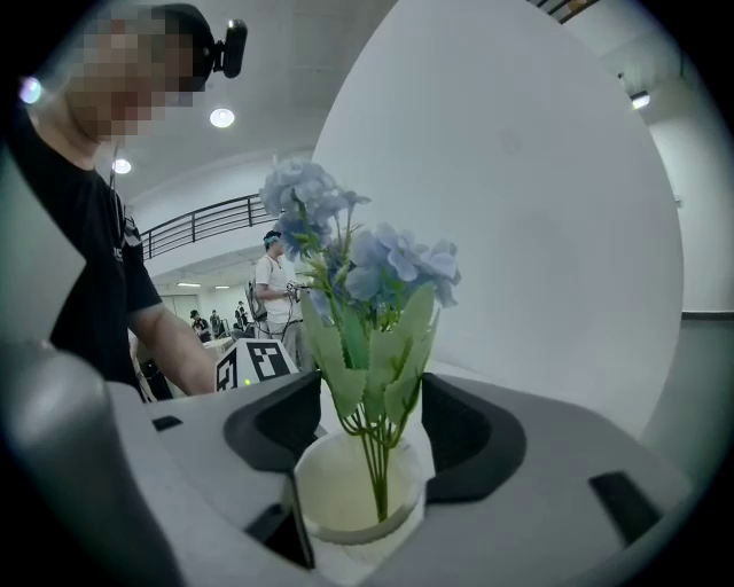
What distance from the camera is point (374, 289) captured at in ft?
0.279

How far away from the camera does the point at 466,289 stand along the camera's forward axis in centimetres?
45.2

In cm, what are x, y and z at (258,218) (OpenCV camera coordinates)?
(-270.6, -168.1, 358.6)

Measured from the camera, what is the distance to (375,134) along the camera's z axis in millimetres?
686

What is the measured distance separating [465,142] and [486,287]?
1.217 feet

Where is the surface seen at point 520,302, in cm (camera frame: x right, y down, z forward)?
(32.8, 3.2, 30.7)

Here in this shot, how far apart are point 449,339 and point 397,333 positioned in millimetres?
567

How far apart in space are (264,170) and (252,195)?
786 millimetres

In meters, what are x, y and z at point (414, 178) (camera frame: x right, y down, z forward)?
(0.156, -0.386, 0.539)

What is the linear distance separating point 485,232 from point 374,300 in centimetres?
40.9

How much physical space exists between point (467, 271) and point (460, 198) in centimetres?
19.6

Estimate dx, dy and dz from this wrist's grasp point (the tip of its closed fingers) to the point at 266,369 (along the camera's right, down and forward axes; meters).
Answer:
(-0.117, 0.046, 0.071)

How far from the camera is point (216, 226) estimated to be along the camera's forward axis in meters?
3.196

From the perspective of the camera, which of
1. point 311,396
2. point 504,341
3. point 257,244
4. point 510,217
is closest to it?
point 311,396

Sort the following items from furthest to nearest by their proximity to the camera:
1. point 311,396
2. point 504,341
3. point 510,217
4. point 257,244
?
1. point 257,244
2. point 504,341
3. point 510,217
4. point 311,396

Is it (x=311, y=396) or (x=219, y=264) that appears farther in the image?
(x=219, y=264)

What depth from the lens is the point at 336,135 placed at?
124.0 cm

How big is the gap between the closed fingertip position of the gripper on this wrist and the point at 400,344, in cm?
4.4

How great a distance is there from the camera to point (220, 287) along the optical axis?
4144mm

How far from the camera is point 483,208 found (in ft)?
1.127

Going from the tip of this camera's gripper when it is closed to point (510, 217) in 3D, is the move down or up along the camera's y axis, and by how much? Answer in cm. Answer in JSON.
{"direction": "up", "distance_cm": 20.1}

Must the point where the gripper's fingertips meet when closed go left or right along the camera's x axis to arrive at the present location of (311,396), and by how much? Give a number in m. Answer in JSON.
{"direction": "left", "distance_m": 0.021}

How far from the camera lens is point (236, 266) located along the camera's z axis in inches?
169.25

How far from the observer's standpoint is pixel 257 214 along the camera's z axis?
141.02 inches

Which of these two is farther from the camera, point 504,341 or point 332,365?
point 504,341

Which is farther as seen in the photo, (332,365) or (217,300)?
(217,300)

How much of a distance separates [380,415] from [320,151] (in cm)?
288.3
